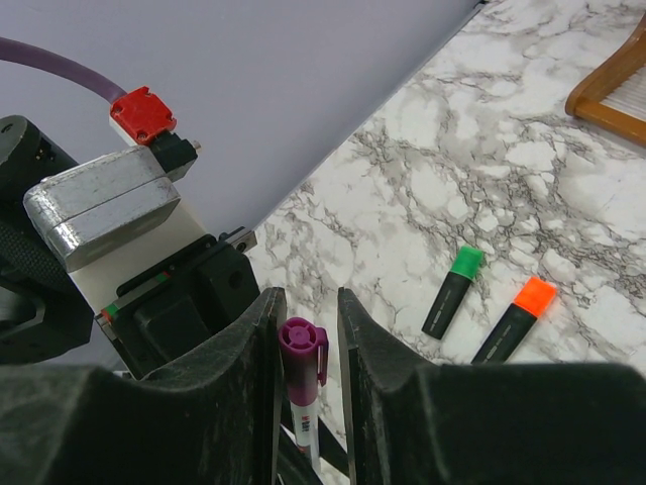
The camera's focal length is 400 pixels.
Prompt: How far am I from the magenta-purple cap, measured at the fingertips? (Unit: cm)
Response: 3.3 centimetres.

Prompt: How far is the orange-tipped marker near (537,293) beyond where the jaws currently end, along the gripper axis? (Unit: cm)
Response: 12.7 centimetres.

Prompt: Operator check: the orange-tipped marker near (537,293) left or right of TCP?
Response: Right.

